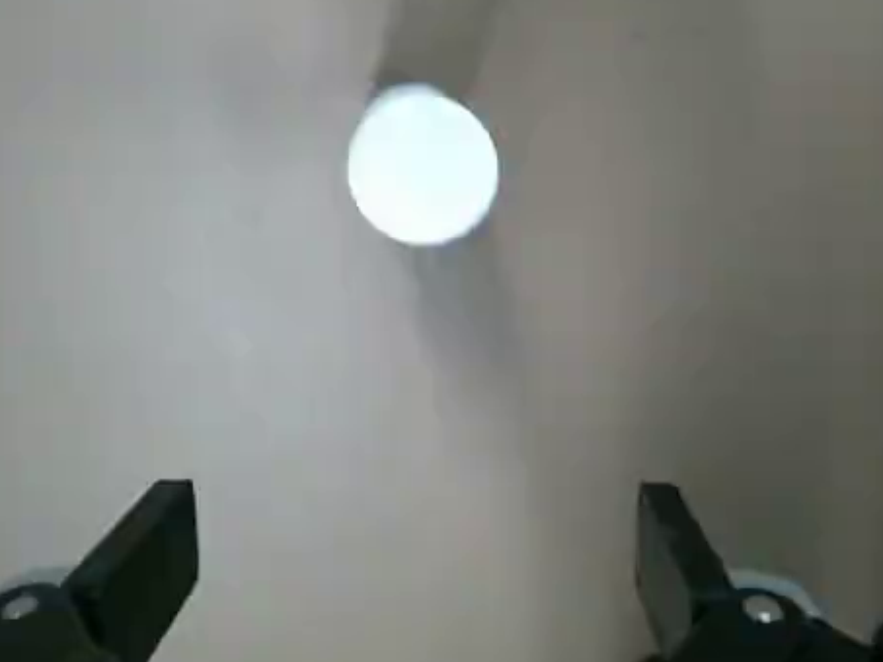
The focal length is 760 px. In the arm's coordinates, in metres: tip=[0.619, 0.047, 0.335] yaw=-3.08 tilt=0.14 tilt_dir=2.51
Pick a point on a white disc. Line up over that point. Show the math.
White disc: at (422, 166)
Spot straight below the gripper: (399, 215)
Error right in the image ≈ 0.008 m
Error up in the image ≈ 0.050 m
Image right, in the arm's axes = (cos(yaw), sin(yaw)) = (cos(-3.08), sin(-3.08)) = (-0.998, -0.062)
Image up, in the arm's axes = (-sin(yaw), cos(yaw)) = (0.062, -0.998)
Move = error right · image right + error up · image up = 0.008 · (-0.998, -0.062) + 0.050 · (0.062, -0.998) = (-0.005, -0.050) m
Goal = tip + move = (0.619, 0.047) + (-0.005, -0.050) = (0.614, -0.003) m
Distance to move = √((-0.005)² + (-0.050)²) = 0.050 m
Lined up before moving (within 0.02 m)? 0.050 ≥ 0.02, so no
